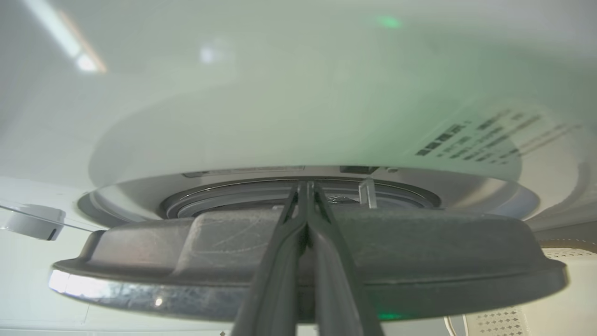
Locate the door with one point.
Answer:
(419,261)

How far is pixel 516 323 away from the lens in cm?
36.0

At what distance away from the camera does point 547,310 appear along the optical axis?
32.4 centimetres

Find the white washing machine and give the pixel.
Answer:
(280, 117)
